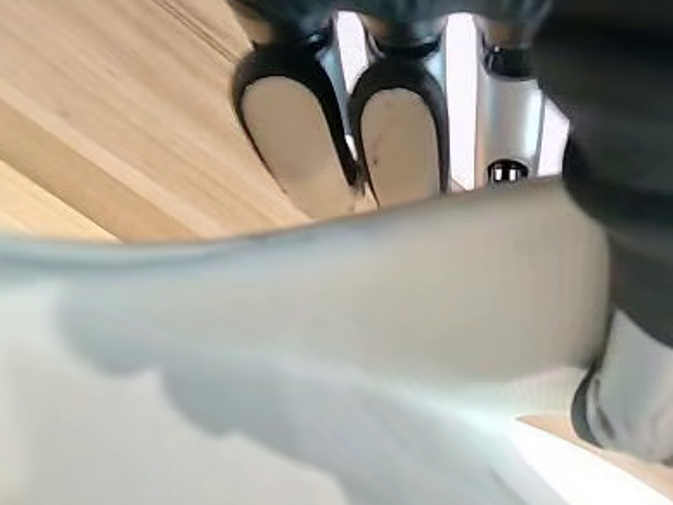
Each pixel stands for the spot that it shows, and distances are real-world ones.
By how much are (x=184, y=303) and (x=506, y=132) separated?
2.93 inches

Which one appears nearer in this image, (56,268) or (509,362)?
(509,362)

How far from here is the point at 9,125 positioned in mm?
166

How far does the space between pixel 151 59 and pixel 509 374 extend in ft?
0.432

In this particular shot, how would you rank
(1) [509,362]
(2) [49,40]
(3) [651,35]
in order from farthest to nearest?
1. (2) [49,40]
2. (1) [509,362]
3. (3) [651,35]

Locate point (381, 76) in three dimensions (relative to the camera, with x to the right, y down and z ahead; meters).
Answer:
(0.008, -0.028, 0.085)

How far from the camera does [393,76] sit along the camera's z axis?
0.085 metres

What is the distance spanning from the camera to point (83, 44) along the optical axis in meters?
0.163

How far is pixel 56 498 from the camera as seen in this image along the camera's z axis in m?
0.122

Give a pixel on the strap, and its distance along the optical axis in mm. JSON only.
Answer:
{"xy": [303, 289], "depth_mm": 112}

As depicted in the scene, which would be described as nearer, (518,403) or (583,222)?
(583,222)

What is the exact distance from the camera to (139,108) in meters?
0.163

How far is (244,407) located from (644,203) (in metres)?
0.100

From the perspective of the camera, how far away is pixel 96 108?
0.164 metres

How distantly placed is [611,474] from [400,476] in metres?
0.068

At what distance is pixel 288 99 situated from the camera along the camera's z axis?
92 millimetres

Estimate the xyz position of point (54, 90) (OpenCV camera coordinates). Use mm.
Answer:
(-76, -44, 165)

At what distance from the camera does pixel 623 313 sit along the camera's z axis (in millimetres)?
64
